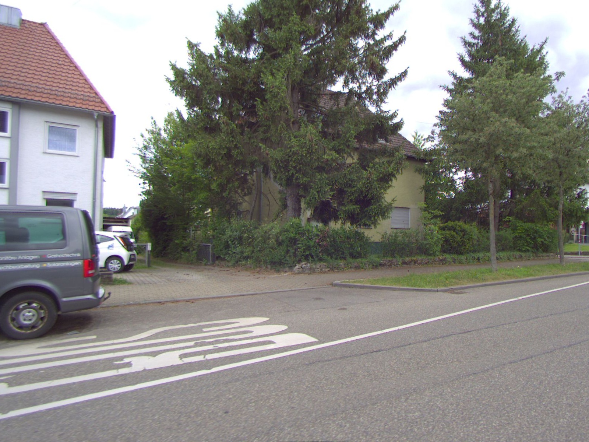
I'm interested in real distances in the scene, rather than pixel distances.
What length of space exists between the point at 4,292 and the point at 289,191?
986cm

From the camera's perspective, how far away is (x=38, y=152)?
15533 millimetres

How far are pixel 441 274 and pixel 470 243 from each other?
23.9ft

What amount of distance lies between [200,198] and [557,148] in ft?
54.4

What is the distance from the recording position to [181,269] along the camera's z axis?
14.4m

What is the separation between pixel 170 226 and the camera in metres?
25.9

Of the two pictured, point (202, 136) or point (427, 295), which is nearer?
point (427, 295)

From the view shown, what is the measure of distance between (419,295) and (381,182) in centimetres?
531

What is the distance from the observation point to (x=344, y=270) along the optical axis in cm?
1251

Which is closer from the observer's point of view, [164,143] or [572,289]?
[572,289]

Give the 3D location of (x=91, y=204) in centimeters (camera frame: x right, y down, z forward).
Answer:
(-870, -67, 1621)

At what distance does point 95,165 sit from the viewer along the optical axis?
1641cm

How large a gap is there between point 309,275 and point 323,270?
1115 mm

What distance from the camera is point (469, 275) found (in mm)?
11150

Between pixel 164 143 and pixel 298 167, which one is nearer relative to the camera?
pixel 298 167

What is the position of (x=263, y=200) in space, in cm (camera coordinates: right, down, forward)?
(-172, -110, 2042)

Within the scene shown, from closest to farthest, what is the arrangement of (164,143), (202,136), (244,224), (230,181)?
(202,136)
(244,224)
(230,181)
(164,143)

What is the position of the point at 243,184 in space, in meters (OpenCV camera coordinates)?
(-2.28, -1.60, 16.76)

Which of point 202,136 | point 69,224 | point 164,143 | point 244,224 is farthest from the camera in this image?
point 164,143

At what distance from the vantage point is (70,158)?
629 inches

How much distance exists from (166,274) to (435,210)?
1363cm

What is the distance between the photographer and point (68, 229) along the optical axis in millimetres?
6011

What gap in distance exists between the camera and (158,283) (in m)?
9.96
